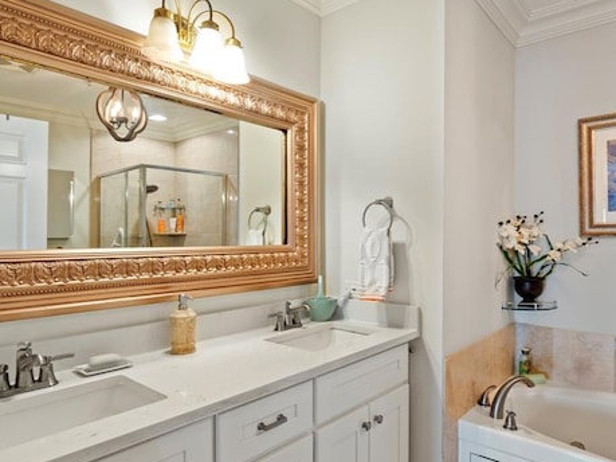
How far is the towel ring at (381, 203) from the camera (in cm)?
197.9
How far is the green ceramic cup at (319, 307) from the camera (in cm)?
206.6
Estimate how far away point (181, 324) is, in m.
1.52
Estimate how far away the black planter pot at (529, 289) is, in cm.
233.6
